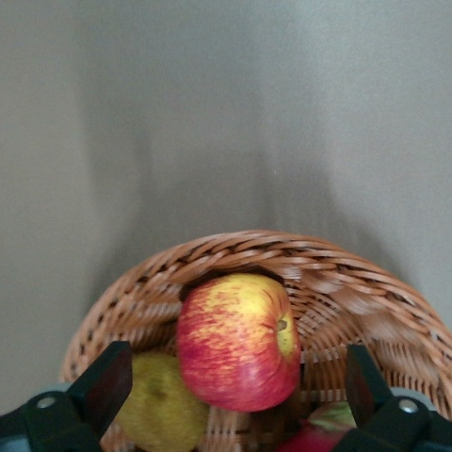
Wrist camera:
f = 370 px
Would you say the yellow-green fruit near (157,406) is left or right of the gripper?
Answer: Left
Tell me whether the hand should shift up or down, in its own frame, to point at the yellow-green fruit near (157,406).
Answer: Down
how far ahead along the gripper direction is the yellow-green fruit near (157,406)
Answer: 0.03 m
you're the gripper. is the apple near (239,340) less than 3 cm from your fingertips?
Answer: Yep
